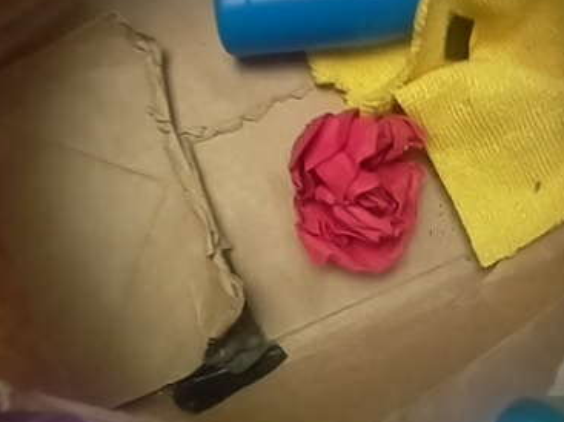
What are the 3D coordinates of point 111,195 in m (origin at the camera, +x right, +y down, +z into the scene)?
(-0.075, -0.007, 0.224)

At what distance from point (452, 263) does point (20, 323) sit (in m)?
0.187

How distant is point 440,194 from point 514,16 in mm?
73

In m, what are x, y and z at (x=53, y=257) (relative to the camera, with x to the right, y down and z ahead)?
(-0.101, 0.020, 0.221)

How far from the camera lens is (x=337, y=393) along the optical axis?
173mm

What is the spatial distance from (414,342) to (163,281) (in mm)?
107

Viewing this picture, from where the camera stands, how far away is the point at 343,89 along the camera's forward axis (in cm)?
22.0

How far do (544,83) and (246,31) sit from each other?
0.112 meters

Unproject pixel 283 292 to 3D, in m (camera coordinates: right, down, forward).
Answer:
(0.001, 0.034, 0.214)

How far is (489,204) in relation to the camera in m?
0.206

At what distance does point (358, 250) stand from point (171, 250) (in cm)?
8.0

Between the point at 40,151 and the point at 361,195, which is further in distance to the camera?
the point at 40,151

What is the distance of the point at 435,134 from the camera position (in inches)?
7.89

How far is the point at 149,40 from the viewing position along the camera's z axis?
229mm

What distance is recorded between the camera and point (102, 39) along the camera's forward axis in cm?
23.2

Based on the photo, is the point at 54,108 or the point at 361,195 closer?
the point at 361,195

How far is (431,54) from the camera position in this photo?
192 mm

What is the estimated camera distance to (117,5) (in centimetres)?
23.4

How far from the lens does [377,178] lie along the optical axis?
0.186 metres

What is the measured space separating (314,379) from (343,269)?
0.049 metres
